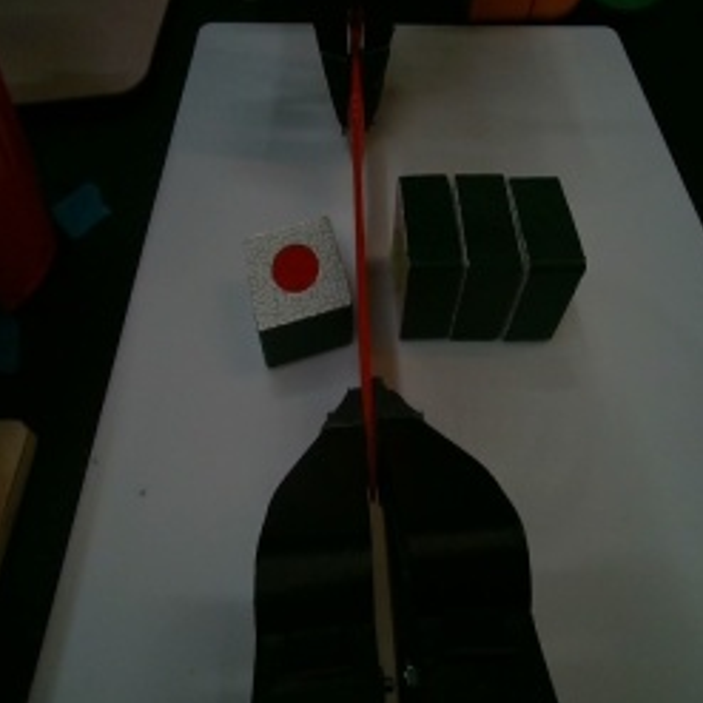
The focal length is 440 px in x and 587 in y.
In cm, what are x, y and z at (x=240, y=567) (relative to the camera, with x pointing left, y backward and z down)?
(3.6, -14.2, 5.3)

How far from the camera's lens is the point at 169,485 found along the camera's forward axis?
0.15 m

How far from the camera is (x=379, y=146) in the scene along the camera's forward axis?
22.6 centimetres

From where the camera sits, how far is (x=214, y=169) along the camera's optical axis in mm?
218

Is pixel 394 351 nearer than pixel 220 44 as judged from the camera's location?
Yes

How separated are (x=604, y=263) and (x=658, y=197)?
0.153 ft

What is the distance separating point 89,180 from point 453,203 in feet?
0.60

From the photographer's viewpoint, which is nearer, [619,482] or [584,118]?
[619,482]

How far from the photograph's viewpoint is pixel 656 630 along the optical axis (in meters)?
0.14

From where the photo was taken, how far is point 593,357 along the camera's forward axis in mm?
176

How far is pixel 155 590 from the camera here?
14.0cm

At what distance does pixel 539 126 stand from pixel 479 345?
0.11m

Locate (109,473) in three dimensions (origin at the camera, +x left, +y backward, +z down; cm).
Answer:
(8.6, -15.6, 3.3)

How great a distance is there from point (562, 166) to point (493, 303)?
3.82 inches

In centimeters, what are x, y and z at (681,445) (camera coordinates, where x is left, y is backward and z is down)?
(-12.2, -16.0, 2.6)

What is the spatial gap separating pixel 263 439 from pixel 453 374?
3.01 inches

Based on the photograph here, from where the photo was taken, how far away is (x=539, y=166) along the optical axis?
0.725ft

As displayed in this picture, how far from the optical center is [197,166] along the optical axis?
0.719 feet

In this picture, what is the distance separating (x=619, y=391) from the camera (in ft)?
0.56

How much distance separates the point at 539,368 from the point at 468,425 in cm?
3.6

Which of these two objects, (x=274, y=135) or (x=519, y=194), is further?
(x=274, y=135)
